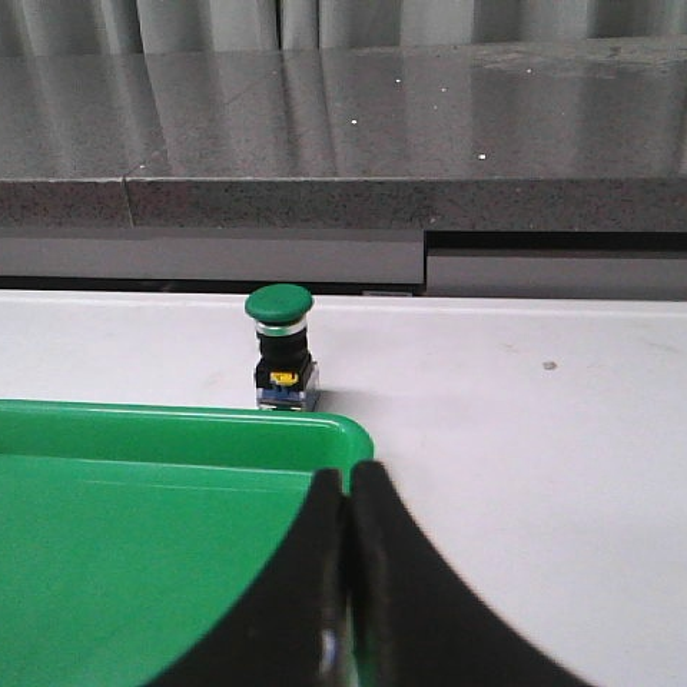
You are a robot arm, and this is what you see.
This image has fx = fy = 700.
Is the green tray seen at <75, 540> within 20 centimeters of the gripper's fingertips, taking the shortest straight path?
no
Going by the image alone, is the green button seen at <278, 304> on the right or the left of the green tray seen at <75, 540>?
right
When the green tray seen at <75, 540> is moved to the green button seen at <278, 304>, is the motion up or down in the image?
up
